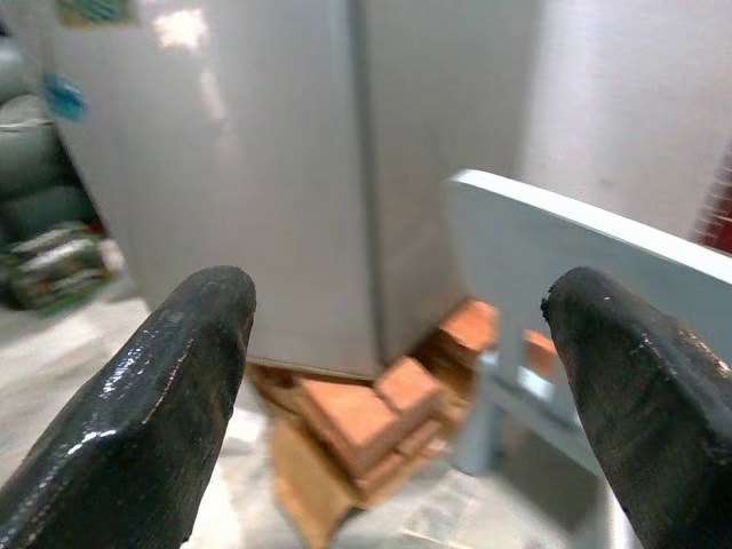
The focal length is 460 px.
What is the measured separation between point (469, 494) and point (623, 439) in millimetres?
885

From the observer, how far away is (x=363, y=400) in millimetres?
806

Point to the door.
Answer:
(184, 28)

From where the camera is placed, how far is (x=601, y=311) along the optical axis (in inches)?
3.16

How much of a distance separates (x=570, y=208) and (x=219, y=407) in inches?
15.83

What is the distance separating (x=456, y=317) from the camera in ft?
2.946

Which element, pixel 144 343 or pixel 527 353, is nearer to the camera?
pixel 144 343

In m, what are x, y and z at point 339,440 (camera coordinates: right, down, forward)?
(-0.043, 0.310, 0.815)

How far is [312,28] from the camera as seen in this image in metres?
0.453

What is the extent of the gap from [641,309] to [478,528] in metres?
0.874

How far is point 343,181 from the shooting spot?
1.844 feet

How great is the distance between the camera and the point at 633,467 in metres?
0.072

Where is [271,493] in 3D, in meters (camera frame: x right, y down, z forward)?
(-0.177, 0.439, 0.883)

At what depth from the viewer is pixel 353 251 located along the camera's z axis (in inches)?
24.76

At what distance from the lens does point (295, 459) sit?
2.868 feet

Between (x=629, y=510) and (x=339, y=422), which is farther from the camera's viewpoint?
(x=339, y=422)

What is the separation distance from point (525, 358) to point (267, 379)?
2.083 ft

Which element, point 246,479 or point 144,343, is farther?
point 246,479
